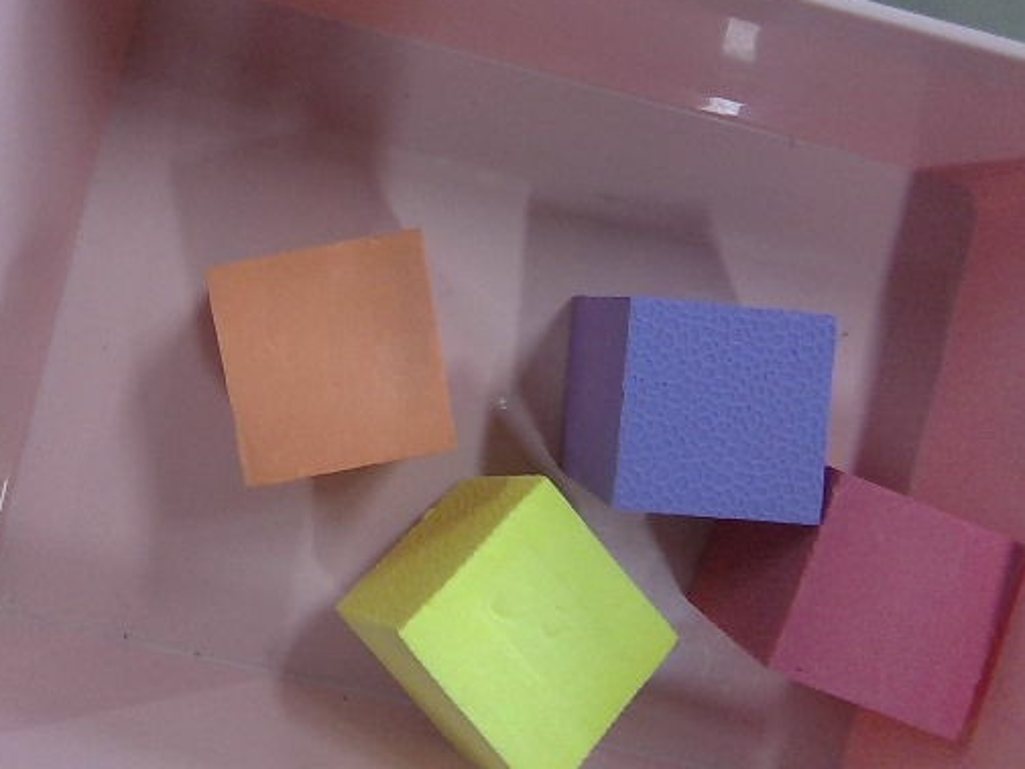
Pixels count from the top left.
The horizontal direction the purple block located at (698, 403) must move in the image to reach the red block located at (877, 607) is right.
The orange block located at (326, 330), when compared with the purple block located at (698, 403) in the photo, sits on the left.
Along the image's vertical axis, the orange block located at (326, 330) is displaced from the red block located at (877, 607) in this direction: up.
